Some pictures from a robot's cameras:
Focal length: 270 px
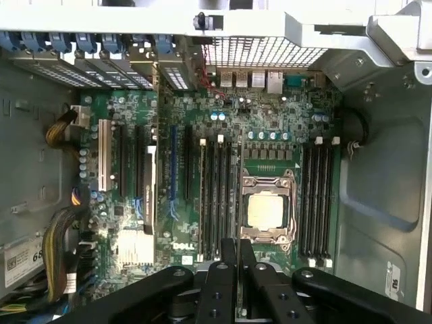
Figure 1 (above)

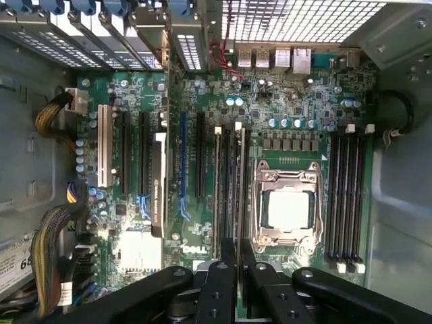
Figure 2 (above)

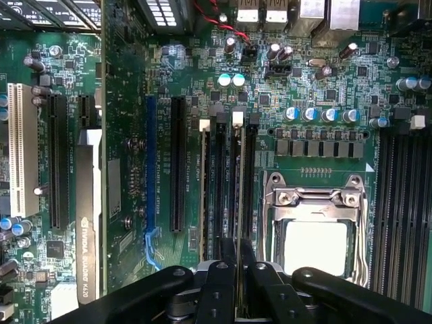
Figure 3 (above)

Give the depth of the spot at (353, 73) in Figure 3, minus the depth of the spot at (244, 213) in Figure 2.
-0.109 m

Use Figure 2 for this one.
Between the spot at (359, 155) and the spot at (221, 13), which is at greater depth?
the spot at (359, 155)

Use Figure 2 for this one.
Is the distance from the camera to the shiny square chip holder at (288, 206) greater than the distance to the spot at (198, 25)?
yes

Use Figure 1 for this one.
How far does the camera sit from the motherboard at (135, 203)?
0.322 m

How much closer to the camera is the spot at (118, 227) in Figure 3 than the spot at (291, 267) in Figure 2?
0.165 m

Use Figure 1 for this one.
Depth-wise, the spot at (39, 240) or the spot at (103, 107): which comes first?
the spot at (39, 240)

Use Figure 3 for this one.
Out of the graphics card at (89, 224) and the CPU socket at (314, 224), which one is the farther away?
the CPU socket

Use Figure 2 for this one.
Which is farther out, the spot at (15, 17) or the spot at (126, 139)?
the spot at (126, 139)

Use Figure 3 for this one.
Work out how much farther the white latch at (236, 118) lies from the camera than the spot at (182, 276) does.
0.064 m

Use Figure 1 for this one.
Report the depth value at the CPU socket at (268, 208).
0.324 m

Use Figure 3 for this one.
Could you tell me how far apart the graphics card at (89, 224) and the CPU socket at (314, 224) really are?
0.140 m

